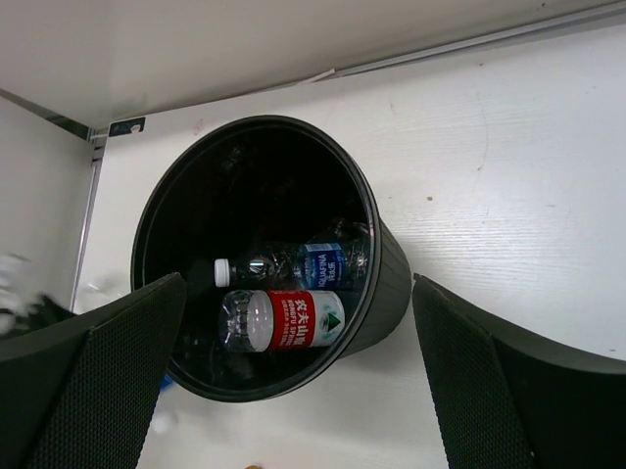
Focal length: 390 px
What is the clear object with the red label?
A plastic bottle
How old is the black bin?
Can't tell from the photo
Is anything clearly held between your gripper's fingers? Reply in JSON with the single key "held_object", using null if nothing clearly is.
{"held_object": null}
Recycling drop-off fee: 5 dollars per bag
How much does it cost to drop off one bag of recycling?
Dropping off one bag costs 5 dollars.
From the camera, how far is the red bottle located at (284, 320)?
0.379 meters
